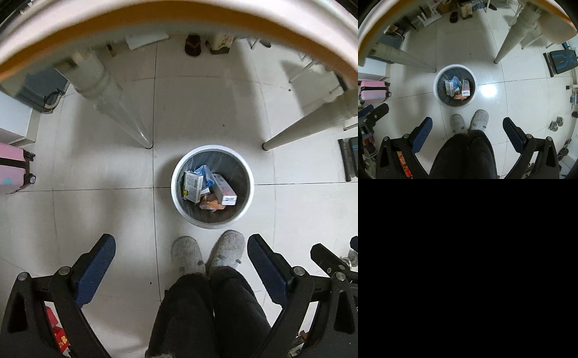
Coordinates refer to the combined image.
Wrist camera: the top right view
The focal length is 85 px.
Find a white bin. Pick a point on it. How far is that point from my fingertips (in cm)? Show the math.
Where the fingertips would meet: pixel (468, 116), depth ≈ 12.9 cm
White bin: pixel (435, 85), depth ≈ 45.0 cm
Forward = object depth - fingertip depth = 45.0 - 12.9 = 32.1 cm
Right of the fingertips ≈ -17.6 cm
Down from the fingertips ≈ -8.3 cm
Total distance = √(forward² + right² + down²) = √(32.1² + (-17.6)² + (-8.3)²) = 37.5 cm
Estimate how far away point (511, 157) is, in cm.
67.3
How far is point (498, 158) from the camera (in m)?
0.686
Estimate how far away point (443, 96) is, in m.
0.497
